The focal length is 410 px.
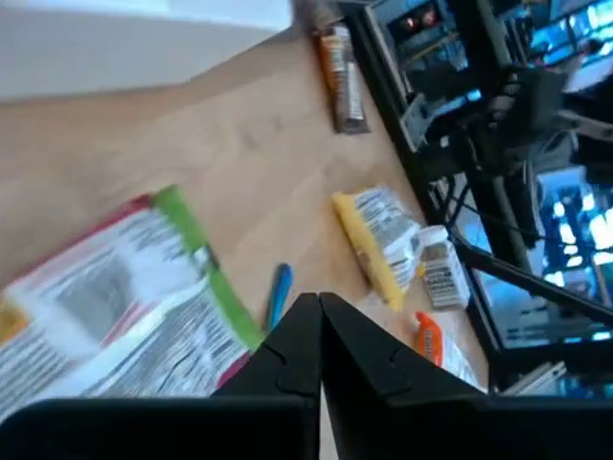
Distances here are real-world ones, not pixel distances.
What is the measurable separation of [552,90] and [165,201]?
0.274 metres

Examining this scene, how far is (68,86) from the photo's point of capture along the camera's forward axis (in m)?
0.185

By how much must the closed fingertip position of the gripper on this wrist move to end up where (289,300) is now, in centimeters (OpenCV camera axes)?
(-1.5, 3.2, 19.6)

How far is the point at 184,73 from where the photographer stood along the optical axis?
9.67 inches

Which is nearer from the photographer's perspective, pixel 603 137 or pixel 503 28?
pixel 603 137

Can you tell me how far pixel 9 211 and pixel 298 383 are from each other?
0.528ft

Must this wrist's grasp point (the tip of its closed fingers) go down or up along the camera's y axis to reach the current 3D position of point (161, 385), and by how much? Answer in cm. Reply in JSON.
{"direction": "down", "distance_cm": 4.8}

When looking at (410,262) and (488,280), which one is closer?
(410,262)

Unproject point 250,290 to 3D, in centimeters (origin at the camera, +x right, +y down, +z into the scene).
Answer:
(-3.7, 4.0, 27.3)

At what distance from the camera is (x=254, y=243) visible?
289mm

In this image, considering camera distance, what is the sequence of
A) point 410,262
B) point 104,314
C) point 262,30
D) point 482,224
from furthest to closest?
point 482,224, point 410,262, point 262,30, point 104,314

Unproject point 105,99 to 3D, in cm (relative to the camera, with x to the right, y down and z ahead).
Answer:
(-10.9, -7.1, 21.5)

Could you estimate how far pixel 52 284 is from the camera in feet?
0.468

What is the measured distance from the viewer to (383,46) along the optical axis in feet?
2.087

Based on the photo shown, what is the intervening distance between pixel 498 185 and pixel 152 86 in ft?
2.648

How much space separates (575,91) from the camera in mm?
299

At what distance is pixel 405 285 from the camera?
394 millimetres

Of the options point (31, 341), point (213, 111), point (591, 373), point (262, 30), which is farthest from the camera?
point (591, 373)

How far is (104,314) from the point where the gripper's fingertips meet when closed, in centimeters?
9.4

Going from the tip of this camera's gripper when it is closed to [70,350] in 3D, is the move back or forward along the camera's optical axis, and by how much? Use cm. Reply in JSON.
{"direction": "forward", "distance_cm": 2.8}

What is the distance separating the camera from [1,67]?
0.455 feet

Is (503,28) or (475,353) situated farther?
(503,28)

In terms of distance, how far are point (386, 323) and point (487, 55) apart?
2.258 feet

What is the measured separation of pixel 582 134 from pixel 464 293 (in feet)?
0.920

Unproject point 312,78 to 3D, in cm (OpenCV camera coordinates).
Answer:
(0.5, -15.9, 43.7)

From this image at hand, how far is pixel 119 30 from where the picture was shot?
0.147 m
